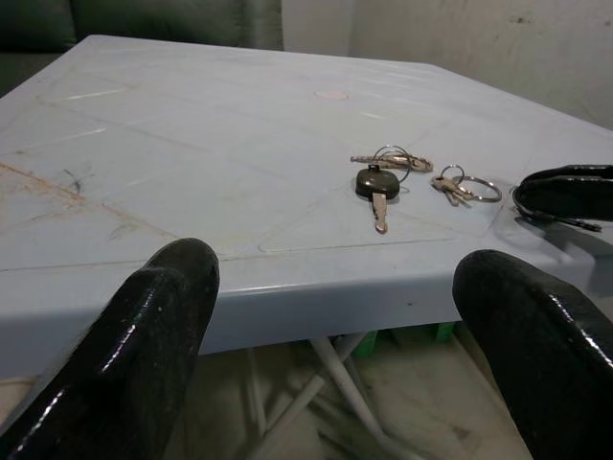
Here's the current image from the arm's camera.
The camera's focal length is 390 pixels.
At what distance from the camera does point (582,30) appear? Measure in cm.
About 79.8 cm.
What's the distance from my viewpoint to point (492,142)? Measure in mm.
459 mm or so.
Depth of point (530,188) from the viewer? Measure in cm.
28.2 cm or so.
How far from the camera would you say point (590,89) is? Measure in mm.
Maybe 792 mm.
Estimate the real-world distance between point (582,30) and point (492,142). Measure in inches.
Roughly 22.4 in in a straight line.
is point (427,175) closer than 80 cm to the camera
yep
